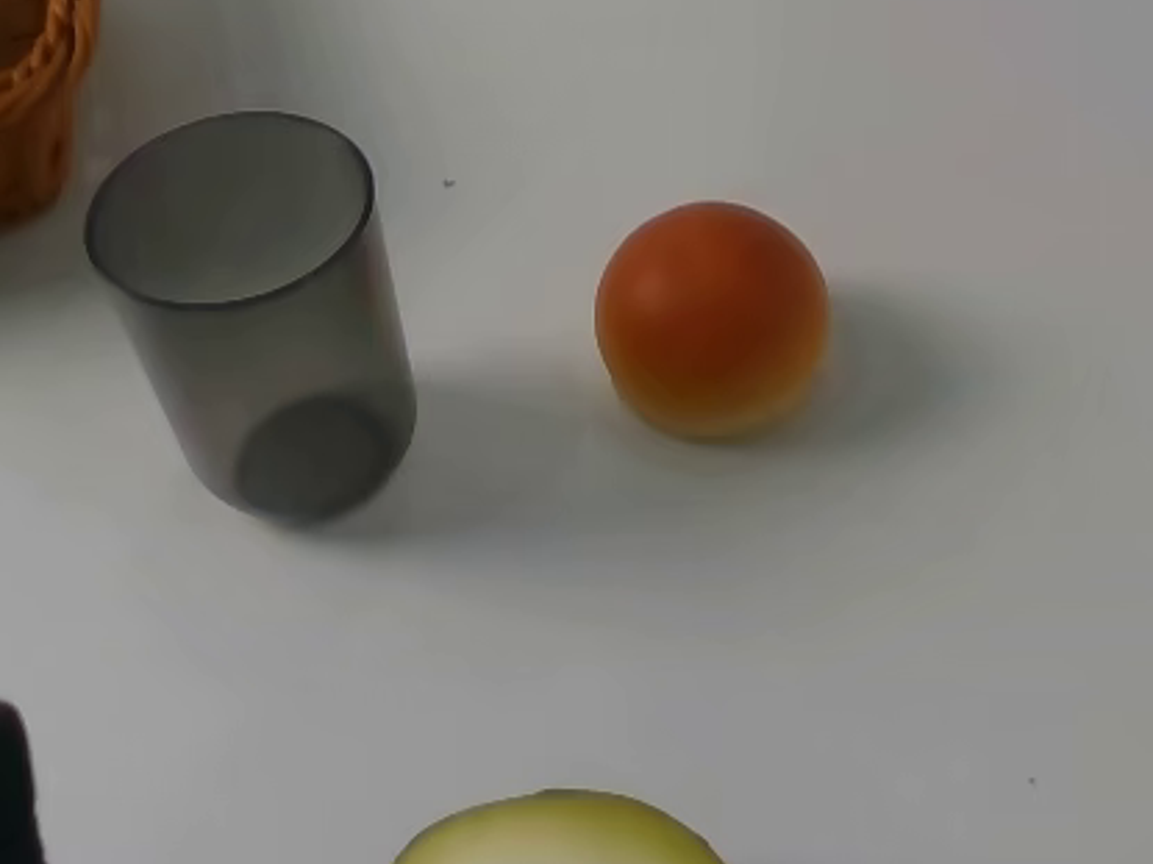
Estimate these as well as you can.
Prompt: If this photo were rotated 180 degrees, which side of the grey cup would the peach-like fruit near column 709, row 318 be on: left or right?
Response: Left

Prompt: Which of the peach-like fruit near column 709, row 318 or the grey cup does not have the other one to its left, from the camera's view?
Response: The grey cup

